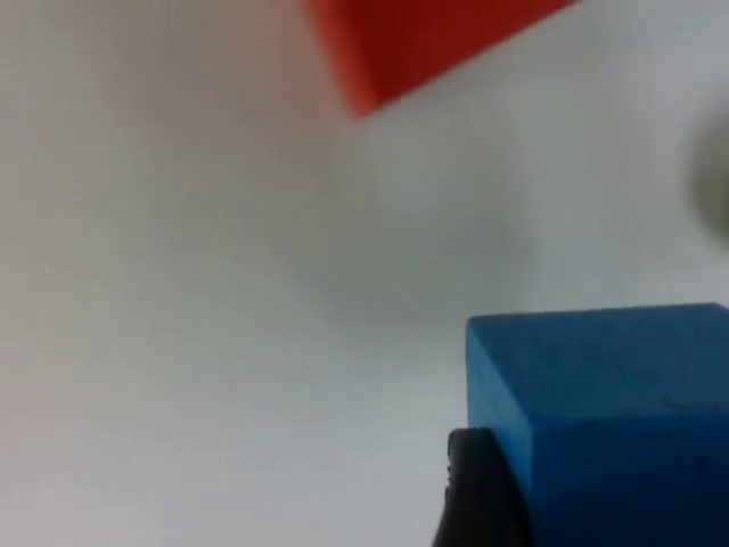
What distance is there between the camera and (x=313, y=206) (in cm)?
18.5

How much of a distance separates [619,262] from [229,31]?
12.1cm

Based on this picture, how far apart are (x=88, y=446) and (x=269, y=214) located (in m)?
0.08

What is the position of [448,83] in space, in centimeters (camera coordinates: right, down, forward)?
(2.0, -5.2, 18.1)

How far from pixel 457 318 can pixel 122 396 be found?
0.10 metres

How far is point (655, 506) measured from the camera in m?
0.09

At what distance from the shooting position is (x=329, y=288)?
0.19 metres

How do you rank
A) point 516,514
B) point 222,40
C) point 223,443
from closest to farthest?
point 516,514 → point 222,40 → point 223,443

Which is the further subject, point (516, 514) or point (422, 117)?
point (422, 117)

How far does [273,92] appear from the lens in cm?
17.7

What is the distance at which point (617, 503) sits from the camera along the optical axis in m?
0.09

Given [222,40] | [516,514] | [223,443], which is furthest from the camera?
[223,443]

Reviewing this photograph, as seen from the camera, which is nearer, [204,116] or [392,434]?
[204,116]

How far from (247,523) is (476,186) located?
0.12 m

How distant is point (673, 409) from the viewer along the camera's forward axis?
0.298ft

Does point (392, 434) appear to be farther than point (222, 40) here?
Yes

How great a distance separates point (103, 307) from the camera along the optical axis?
7.33 inches

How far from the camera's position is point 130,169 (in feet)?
0.58

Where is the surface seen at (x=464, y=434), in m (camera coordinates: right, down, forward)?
(0.015, 0.024, 0.113)

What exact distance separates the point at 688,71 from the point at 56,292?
176 millimetres

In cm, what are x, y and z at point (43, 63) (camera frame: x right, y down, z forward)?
(-7.8, -5.4, 16.9)

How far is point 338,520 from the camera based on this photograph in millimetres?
207
